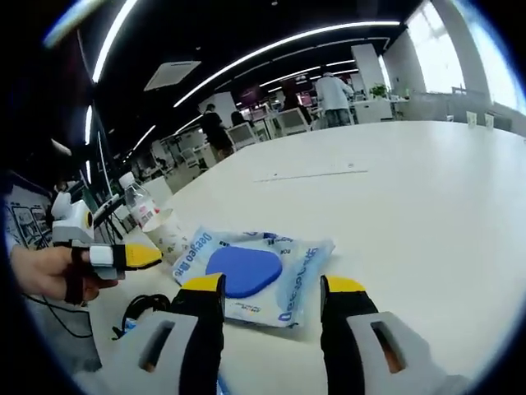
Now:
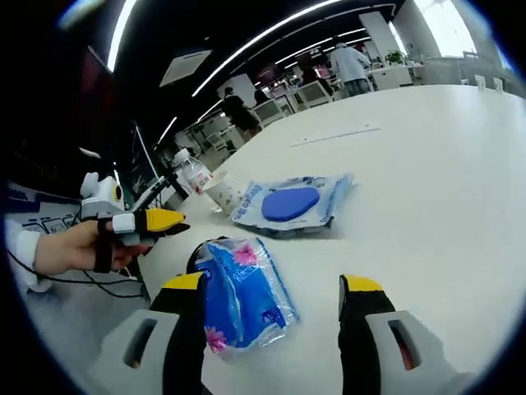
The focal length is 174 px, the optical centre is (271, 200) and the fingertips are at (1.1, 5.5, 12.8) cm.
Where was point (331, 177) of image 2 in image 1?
[301, 242]
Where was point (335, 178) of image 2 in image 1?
[307, 245]
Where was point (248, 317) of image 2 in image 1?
out of view
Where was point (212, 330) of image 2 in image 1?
out of view
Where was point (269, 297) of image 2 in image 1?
out of view
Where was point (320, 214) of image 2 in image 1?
[281, 305]
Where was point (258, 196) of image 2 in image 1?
[206, 248]
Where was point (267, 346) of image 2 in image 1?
out of view
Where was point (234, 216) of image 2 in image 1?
[176, 270]
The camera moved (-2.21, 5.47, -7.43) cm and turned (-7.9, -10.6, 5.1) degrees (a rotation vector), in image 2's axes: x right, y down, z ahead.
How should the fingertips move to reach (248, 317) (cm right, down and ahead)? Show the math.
Match in image 1: out of view, so can't triangulate
Depth ≈ 13.8 cm
Right of the camera ≈ -2.2 cm
Down from the camera ≈ 11.2 cm
From the fingertips = (right, down, depth) - fingertips = (-2.2, 11.2, 13.8) - (1.1, 5.5, 12.8) = (-3.3, 5.7, 1.0) cm
Is that point where the fingertips would close? no
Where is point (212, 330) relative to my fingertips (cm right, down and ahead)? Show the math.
Match in image 1: out of view, so can't triangulate
Depth ≈ 14.5 cm
Right of the camera ≈ -6.6 cm
Down from the camera ≈ 14.5 cm
From the fingertips = (right, down, depth) - fingertips = (-6.6, 14.5, 14.5) - (1.1, 5.5, 12.8) = (-7.7, 9.0, 1.7) cm
Is that point where the fingertips would close? no
